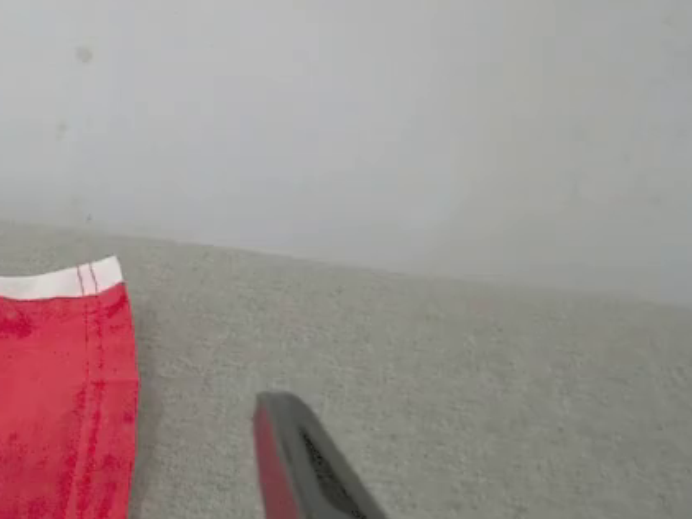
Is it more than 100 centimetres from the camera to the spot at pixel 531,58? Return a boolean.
false
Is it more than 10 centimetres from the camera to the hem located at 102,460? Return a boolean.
true
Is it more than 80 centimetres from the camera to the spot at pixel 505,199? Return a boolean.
false
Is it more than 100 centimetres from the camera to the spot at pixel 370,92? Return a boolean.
false
